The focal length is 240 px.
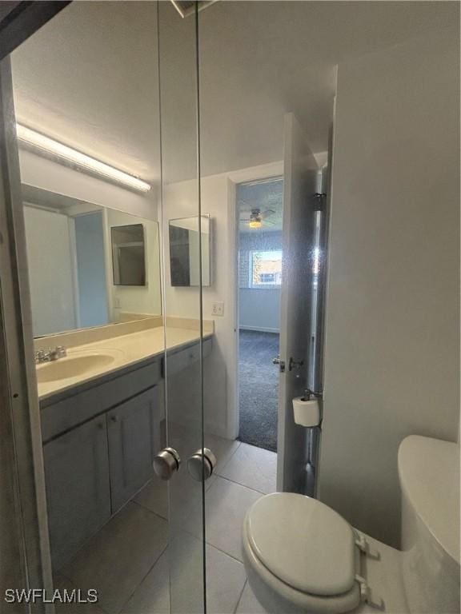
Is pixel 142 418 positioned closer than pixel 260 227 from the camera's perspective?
Yes

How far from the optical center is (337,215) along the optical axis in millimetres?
929

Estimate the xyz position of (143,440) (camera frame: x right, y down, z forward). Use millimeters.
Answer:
(-508, 779, 1402)

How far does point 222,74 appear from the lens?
91 cm

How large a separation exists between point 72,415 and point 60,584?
0.69 m

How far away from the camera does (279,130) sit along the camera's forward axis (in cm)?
126

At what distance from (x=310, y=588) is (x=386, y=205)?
1191 mm

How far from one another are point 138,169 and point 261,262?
112 cm

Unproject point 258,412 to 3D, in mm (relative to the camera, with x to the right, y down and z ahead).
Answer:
(260, 992, 2260)

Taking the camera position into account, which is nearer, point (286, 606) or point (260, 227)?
point (286, 606)

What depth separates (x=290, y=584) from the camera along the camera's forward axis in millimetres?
669

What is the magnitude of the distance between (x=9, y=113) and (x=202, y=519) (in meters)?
1.17

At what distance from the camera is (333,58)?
0.85 meters

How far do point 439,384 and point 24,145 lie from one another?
2075 millimetres

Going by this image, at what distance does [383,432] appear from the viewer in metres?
0.91

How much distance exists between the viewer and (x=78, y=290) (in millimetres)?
1485

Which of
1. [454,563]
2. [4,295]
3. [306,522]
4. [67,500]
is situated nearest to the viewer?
[454,563]

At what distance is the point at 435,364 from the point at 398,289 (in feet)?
0.92

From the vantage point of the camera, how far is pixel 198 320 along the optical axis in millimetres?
652

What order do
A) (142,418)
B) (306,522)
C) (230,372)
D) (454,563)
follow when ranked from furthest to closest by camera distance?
(230,372) → (142,418) → (306,522) → (454,563)

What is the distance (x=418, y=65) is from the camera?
780 mm

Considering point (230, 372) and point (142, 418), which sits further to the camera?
point (230, 372)

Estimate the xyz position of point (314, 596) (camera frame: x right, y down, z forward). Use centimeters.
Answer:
(23, 78, 65)
